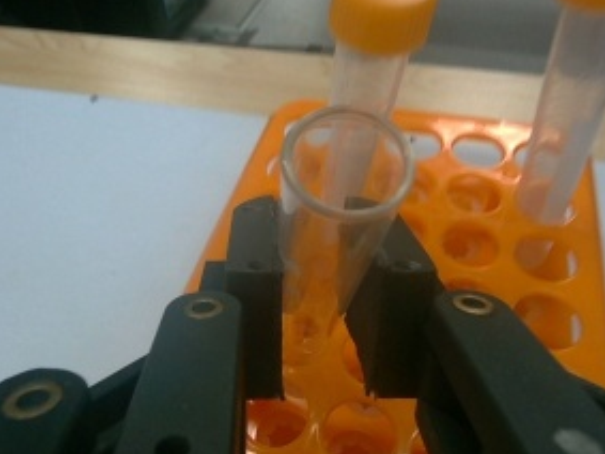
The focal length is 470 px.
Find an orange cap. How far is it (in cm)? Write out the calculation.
Position in the image: (379, 18)
Opposite edges: (330, 19), (430, 19)
Size in pixels = 430 - 330 = 100 px
Physical size ≈ 2.0 cm
Depth = focal length * physical size / size in pixels = 470 * 2.0 / 100 = 9.4 cm
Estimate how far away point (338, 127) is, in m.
0.07
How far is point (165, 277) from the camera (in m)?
0.21
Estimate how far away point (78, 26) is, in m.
1.33
